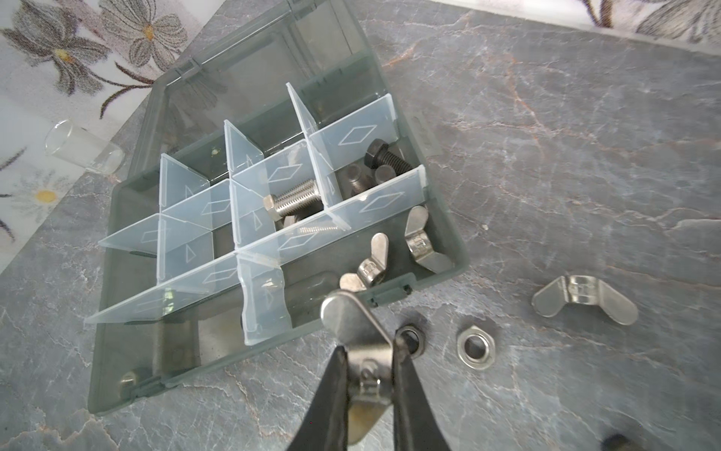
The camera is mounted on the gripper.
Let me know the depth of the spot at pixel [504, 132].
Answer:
220 millimeters
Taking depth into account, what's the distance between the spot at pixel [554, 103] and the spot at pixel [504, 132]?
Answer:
46 millimeters
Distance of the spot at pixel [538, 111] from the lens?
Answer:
218 millimeters
